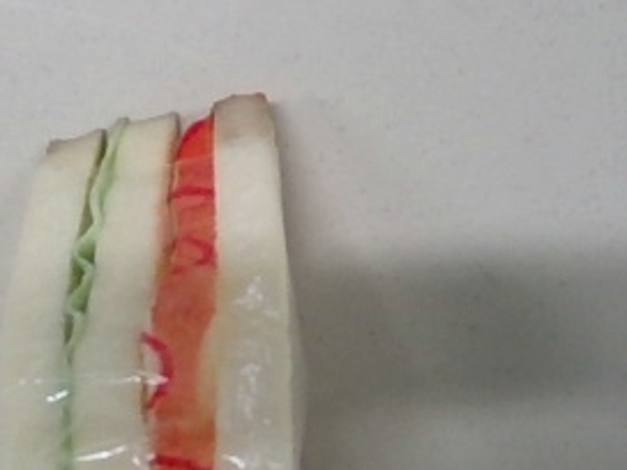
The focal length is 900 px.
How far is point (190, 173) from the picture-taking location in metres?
0.16

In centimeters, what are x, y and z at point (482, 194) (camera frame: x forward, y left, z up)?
(19.1, -3.4, 0.8)

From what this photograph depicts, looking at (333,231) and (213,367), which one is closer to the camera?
(213,367)

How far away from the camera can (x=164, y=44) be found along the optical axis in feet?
0.61

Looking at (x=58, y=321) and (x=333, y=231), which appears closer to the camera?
(x=58, y=321)

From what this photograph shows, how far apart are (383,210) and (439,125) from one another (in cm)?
2.0

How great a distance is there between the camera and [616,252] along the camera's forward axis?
7.62 inches

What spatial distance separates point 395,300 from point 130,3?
0.269ft

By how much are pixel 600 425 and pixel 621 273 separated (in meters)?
0.03

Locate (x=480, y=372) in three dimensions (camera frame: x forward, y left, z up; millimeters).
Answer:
(194, -35, -30)

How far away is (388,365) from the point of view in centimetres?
19.3

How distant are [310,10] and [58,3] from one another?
0.05 m

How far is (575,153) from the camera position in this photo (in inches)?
7.53

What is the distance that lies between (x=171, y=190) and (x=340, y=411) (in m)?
0.07

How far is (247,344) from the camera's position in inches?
5.37

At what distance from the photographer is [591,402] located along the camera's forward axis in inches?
7.72

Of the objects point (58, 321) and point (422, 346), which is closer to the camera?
point (58, 321)

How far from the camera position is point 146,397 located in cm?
13.2

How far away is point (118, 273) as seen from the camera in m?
0.14

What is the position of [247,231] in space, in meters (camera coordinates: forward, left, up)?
(0.149, 0.011, 0.000)

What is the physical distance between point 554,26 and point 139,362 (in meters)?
0.11
